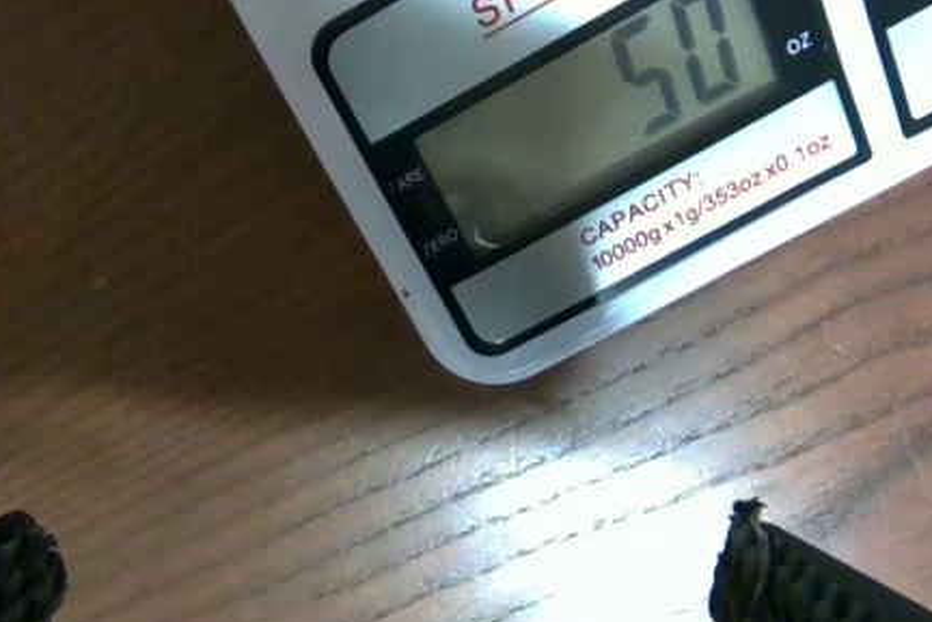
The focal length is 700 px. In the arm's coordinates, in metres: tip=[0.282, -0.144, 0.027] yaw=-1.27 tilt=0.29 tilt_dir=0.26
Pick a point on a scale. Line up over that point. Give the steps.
Scale: at (600, 102)
Where the gripper would land: (382, 460)
Offset right in the picture ≈ 0.032 m
Offset up in the picture ≈ 0.063 m
Picture right, in the arm's axes = (cos(yaw), sin(yaw)) = (cos(-1.27), sin(-1.27)) = (0.296, -0.955)
Picture up, in the arm's axes = (-sin(yaw), cos(yaw)) = (0.955, 0.296)
Move = offset right × picture right + offset up × picture up = 0.032 × (0.296, -0.955) + 0.063 × (0.955, 0.296) = (0.070, -0.012) m
Goal = tip + move = (0.282, -0.144) + (0.070, -0.012) = (0.352, -0.156) m
Distance to move = √(0.070² + (-0.012)²) = 0.071 m
Lined up to begin with (within 0.02 m)? 0.071 ≥ 0.02, so no
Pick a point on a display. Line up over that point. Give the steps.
Display: at (643, 85)
Where the gripper would land: (382, 460)
Offset right in the picture ≈ 0.038 m
Offset up in the picture ≈ 0.066 m
Picture right, in the arm's axes = (cos(yaw), sin(yaw)) = (cos(-1.27), sin(-1.27)) = (0.296, -0.955)
Picture up, in the arm's axes = (-sin(yaw), cos(yaw)) = (0.955, 0.296)
Move = offset right × picture right + offset up × picture up = 0.038 × (0.296, -0.955) + 0.066 × (0.955, 0.296) = (0.074, -0.017) m
Goal = tip + move = (0.282, -0.144) + (0.074, -0.017) = (0.356, -0.161) m
Distance to move = √(0.074² + (-0.017)²) = 0.076 m
Lined up to begin with (within 0.02 m)? 0.076 ≥ 0.02, so no
